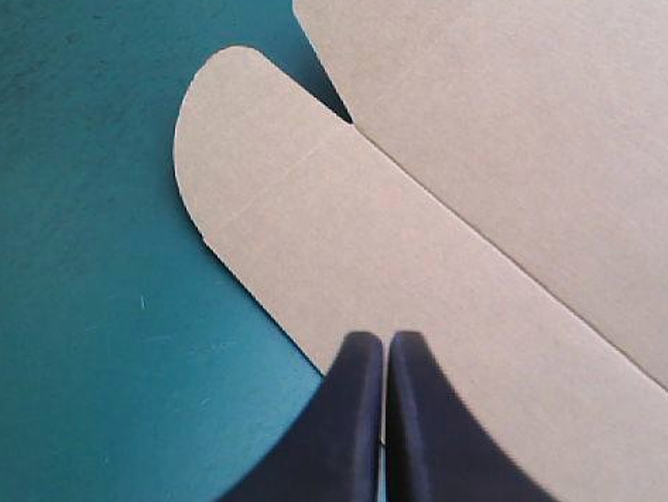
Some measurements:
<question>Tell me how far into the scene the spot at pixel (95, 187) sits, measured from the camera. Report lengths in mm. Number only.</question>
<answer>379</answer>
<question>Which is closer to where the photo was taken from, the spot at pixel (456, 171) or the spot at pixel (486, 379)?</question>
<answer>spot at pixel (486, 379)</answer>
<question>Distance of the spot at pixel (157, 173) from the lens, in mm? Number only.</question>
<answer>386</answer>
